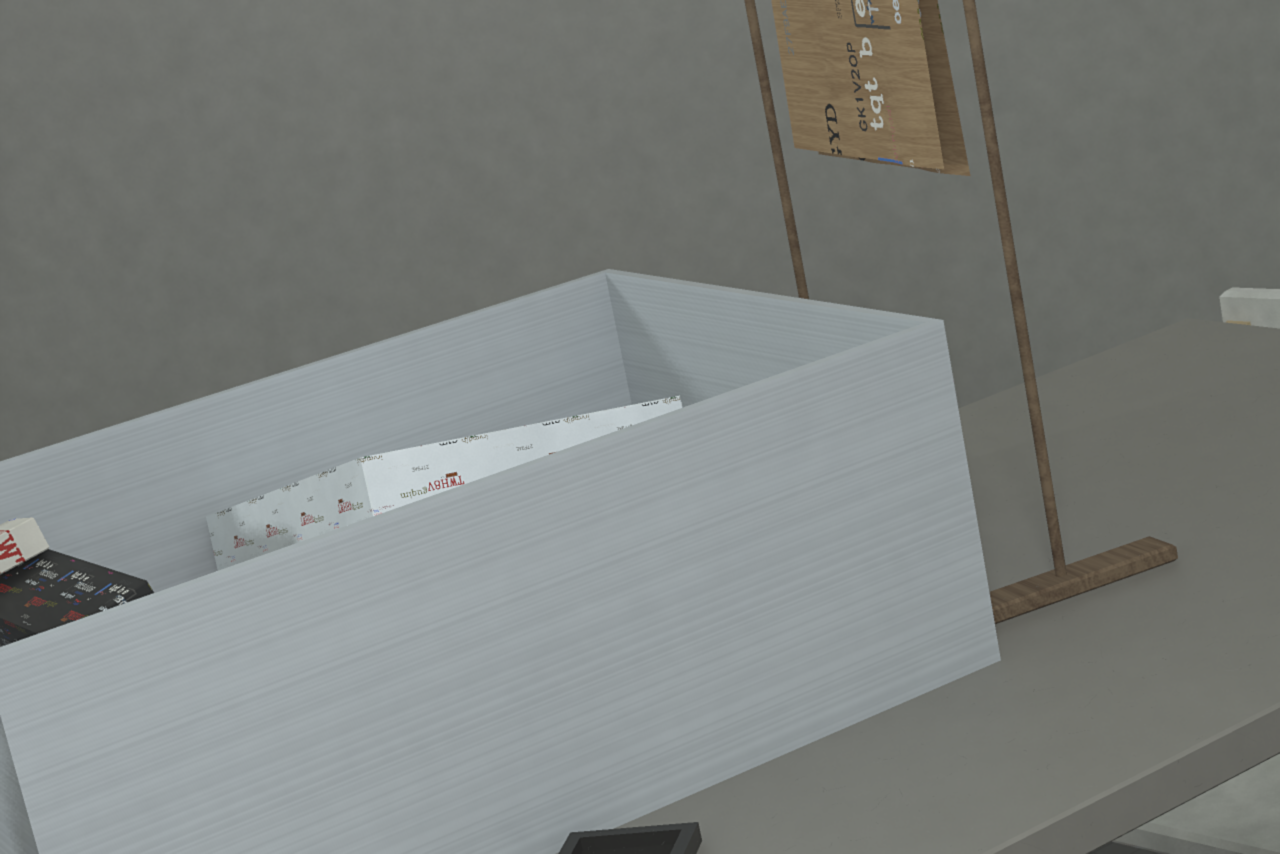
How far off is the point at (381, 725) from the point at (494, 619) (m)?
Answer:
Approximately 0.09 metres.
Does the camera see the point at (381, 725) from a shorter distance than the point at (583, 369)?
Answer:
Yes.
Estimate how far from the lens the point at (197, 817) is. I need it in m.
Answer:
Approximately 1.34 metres.
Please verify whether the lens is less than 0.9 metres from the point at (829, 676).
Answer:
No.
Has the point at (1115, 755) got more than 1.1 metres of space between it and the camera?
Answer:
Yes.
